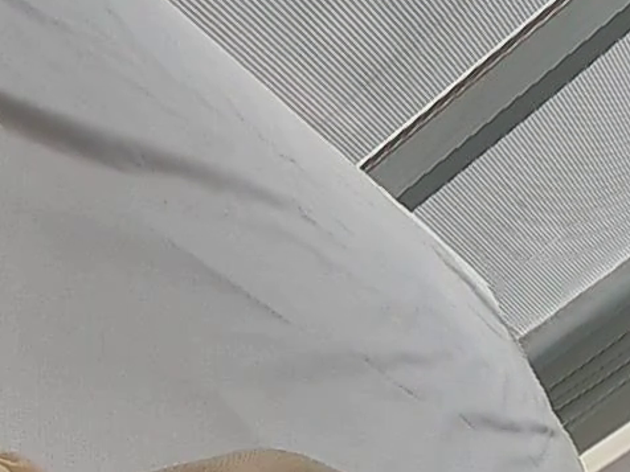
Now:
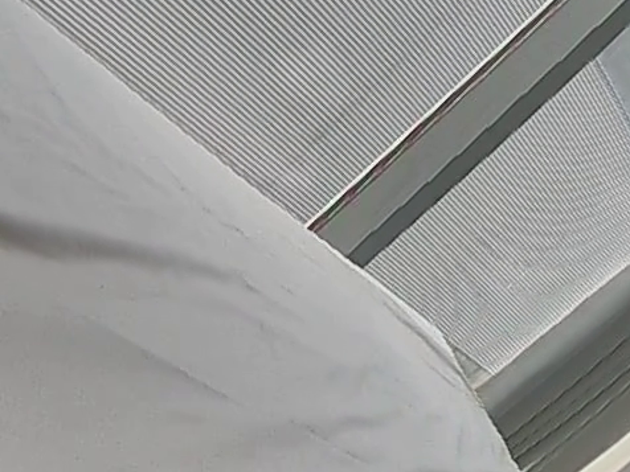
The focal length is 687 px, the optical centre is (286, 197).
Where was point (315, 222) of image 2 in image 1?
[364, 164]
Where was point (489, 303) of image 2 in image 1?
[526, 262]
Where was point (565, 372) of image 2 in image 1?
[608, 329]
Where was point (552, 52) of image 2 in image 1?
[614, 0]
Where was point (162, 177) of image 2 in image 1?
[220, 103]
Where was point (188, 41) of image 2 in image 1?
out of view
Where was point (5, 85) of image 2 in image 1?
out of view
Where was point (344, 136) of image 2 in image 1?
[399, 77]
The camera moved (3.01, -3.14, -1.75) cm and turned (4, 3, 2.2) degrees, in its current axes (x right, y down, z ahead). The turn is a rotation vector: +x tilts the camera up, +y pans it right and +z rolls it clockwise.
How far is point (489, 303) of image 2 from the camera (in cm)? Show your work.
Same point in image 1: (526, 262)
Lens distortion: too large to triangulate
Depth by eye ≈ 179.7 cm
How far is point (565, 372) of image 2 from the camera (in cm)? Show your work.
Same point in image 1: (608, 329)
Lens distortion: too large to triangulate
Depth by eye ≈ 185.9 cm
